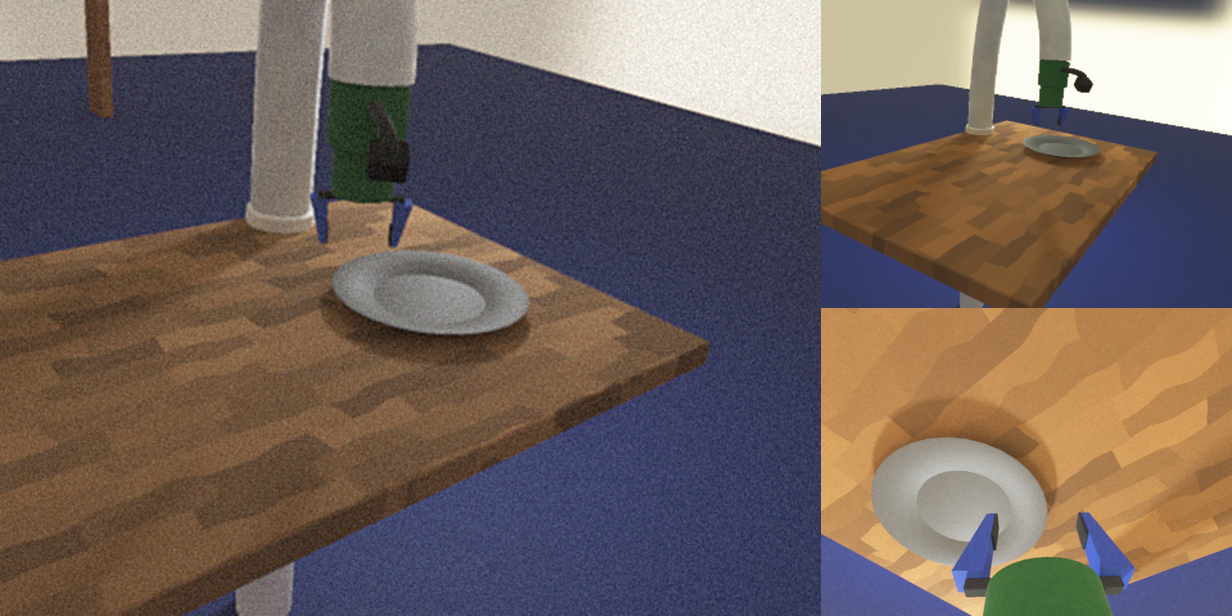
In this picture, how far from the camera is the plate at (956, 498)?
Options: 25.0 centimeters | 99.1 centimeters | 12.5 centimeters | 49.8 centimeters
25.0 centimeters

In this picture, how far from the camera is the point at (1056, 434)?
Options: 11.2 centimeters | 21.3 centimeters
21.3 centimeters

In this picture, how far from the camera is the point at (1065, 439)?
Options: 21.6 centimeters | 10.0 centimeters
21.6 centimeters

